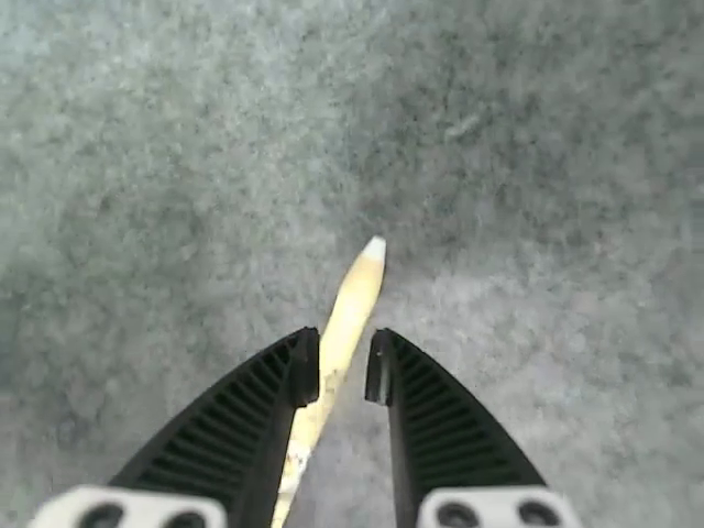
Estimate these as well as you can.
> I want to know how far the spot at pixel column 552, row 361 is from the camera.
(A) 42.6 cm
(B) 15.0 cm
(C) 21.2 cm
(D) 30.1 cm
(B)
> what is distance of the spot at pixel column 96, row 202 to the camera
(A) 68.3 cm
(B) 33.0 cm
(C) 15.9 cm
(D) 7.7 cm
(C)
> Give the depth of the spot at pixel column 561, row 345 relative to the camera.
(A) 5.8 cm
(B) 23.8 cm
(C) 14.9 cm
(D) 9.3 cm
(C)
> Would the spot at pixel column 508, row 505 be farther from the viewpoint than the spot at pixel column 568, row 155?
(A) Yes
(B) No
(B)
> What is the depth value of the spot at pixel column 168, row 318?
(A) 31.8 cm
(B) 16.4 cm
(B)
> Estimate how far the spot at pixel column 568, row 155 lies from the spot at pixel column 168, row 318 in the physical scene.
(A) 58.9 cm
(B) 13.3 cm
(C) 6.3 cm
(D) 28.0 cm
(B)
